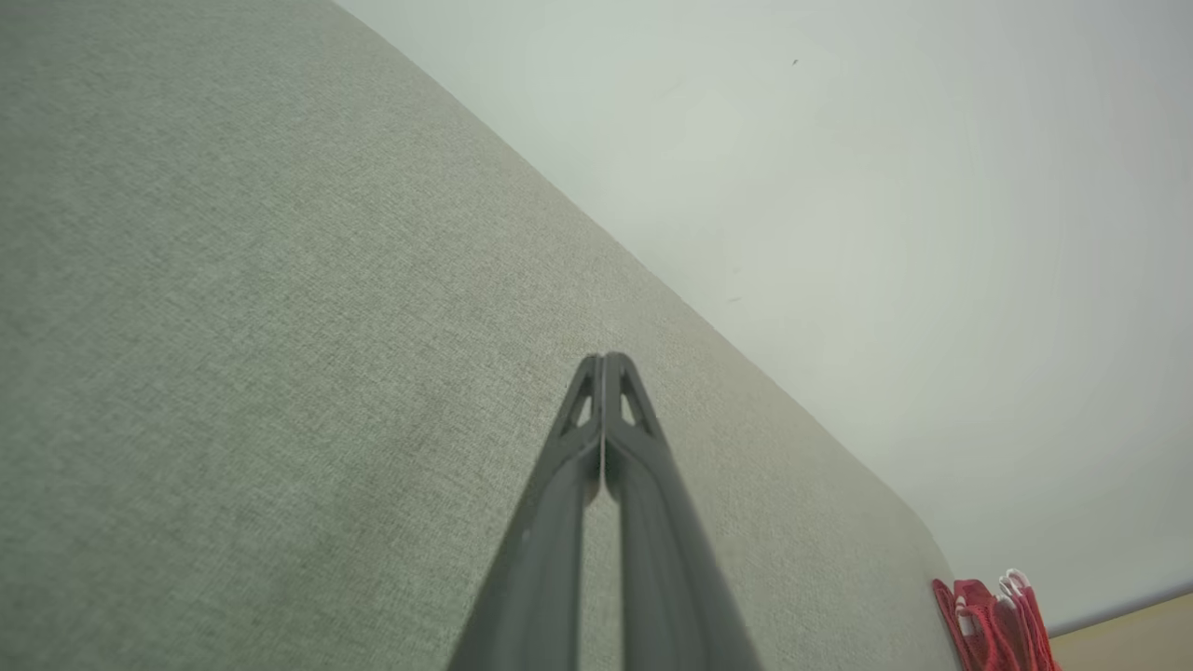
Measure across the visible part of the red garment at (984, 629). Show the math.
Real size ≈ 7.9 cm
Edges: (953, 640), (1038, 611)
Apparent size = √((1038 − 953)² + (640 − 611)²) = 90 px
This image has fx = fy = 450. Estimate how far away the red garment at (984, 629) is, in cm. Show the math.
Depth = focal length × real size ÷ apparent size = 450 × 7.9 ÷ 90 = 39.5 cm
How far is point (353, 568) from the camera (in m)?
0.142
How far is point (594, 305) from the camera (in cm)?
31.9
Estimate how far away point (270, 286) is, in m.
0.170
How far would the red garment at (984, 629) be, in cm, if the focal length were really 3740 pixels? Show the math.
Depth = focal length × real size ÷ apparent size = 3740 × 7.9 ÷ 90 = 328.3 cm
